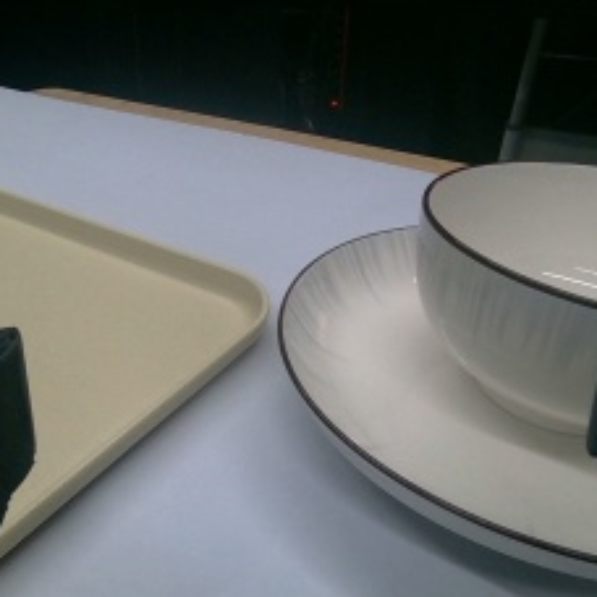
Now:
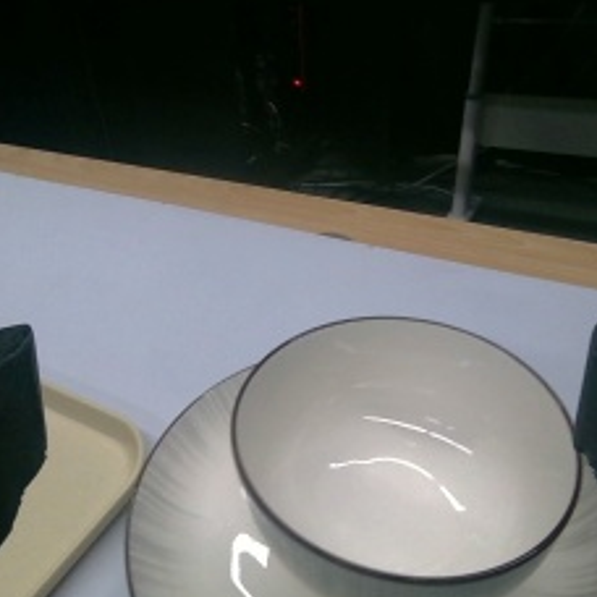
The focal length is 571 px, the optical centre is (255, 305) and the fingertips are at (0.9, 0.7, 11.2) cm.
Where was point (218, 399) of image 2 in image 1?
[353, 254]
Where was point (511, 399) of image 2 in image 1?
out of view
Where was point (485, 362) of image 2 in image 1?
out of view
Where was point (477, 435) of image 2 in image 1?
out of view
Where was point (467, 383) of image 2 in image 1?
out of view
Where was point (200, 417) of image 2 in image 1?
[336, 268]
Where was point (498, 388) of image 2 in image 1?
out of view
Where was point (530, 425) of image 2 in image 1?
out of view
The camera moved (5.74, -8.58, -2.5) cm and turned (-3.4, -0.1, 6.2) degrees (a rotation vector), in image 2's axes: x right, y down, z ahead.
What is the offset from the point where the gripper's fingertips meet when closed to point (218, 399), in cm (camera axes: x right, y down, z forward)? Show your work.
In image 1: (353, 254)
Lens distortion: small
Without the rotation = (353, 254) rotated by (3.4, 0.1, -6.2) degrees = (347, 209)
Shift in y = 209 - 399 = -190 px
Pixels from centre = 209 - 305 = -96 px
Depth = (focal length · move down - pixels from centre · move ahead) / shift = (571 · (-8.58) - (-96) · (-2.5)) / (-190) = (-4899.18 - 240) / (-190) = -5139.18 / (-190) = 27.0 cm
Right of the camera = (x - centre x) · depth / focal length = (218 - 255) · 27.0 / 571 = -1.7 cm
Down from the camera = (y - centre y) · depth / focal length = (399 - 305) · 27.0 / 571 = 4.4 cm
From the fingertips = (right, down, depth) - fingertips = (-1.7, 4.4, 27.0) - (0.9, 0.7, 11.2) = (-2.6, 3.7, 15.8) cm
Would the fingertips close on that exact spot? no
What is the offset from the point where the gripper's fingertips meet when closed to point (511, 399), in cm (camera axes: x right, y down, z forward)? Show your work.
In image 1: out of view, so can't triangulate
Estimated depth ≈ 21.1 cm
Right of the camera = (x - centre x) · depth / focal length = (511 - 255) · 21.1 / 571 = 9.5 cm
Down from the camera = (y - centre y) · depth / focal length = (399 - 305) · 21.1 / 571 = 3.5 cm
From the fingertips = (right, down, depth) - fingertips = (9.5, 3.5, 21.1) - (0.9, 0.7, 11.2) = (8.6, 2.8, 9.9) cm
Would the fingertips close on that exact spot? no
